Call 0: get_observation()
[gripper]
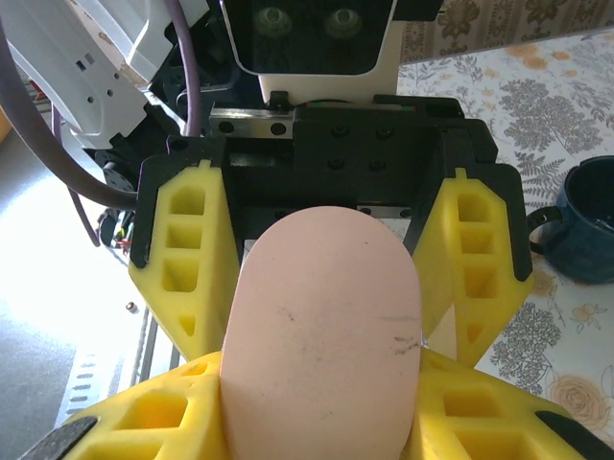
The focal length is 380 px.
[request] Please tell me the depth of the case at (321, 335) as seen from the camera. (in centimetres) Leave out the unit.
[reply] 7.5
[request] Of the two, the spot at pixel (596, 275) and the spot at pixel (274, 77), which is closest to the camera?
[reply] spot at pixel (274, 77)
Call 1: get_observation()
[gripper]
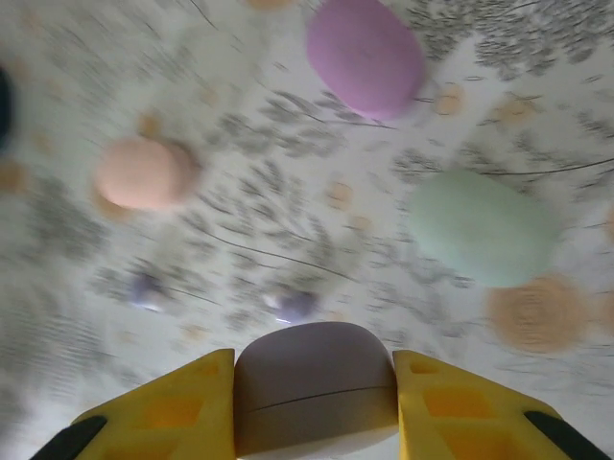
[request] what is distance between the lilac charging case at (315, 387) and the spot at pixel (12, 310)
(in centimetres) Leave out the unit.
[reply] 34.2
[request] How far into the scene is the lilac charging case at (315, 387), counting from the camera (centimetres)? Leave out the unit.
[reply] 7.1
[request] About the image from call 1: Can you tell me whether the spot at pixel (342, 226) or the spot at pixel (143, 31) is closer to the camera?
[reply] spot at pixel (342, 226)
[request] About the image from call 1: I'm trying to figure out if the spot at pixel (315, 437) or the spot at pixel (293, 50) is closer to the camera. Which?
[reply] spot at pixel (315, 437)
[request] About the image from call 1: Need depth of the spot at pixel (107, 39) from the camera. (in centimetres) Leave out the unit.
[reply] 24.6
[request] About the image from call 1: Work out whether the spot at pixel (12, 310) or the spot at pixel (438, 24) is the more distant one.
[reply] spot at pixel (12, 310)
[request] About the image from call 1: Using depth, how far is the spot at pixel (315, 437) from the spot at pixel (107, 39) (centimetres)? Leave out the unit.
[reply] 27.8
